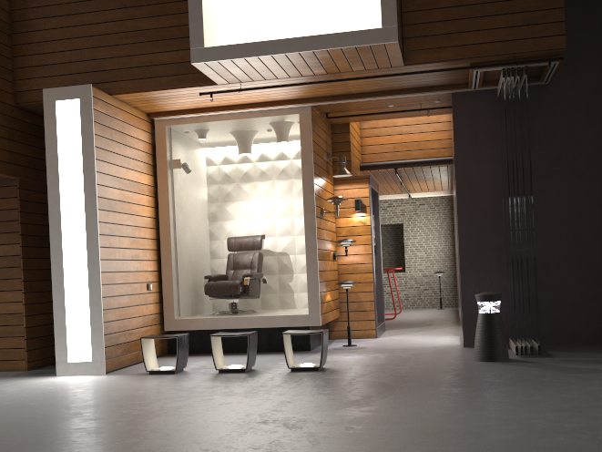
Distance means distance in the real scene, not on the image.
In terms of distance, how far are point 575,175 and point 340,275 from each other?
3.55 meters

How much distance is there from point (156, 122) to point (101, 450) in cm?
627

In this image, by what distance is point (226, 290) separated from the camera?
1062 centimetres

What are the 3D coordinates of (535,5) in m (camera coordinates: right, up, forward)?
(2.33, 2.18, 8.26)

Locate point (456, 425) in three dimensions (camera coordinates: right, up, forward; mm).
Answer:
(962, -1230, 4955)

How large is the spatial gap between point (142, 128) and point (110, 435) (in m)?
5.55

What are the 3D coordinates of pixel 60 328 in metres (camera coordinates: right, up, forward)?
(-2.58, -1.10, 8.53)

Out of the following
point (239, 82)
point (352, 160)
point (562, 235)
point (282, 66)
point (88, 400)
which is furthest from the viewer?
point (352, 160)

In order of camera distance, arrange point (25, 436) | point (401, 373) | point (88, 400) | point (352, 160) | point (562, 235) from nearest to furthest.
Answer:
point (25, 436), point (88, 400), point (401, 373), point (562, 235), point (352, 160)

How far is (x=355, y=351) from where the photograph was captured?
9.71m

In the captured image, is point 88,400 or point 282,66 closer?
point 88,400

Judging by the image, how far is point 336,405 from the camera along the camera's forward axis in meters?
5.84

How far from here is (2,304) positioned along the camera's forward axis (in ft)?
30.2

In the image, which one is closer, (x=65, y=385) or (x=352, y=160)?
(x=65, y=385)

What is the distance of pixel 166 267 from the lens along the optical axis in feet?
33.4

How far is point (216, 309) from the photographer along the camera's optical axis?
11.7 m

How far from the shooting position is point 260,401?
620 centimetres

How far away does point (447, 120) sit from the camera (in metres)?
12.7

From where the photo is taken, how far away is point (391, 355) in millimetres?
9038

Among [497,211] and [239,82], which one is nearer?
[239,82]

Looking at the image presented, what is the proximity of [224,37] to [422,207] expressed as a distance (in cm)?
1118

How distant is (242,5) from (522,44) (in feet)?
10.7

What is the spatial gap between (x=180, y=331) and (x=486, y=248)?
396 centimetres
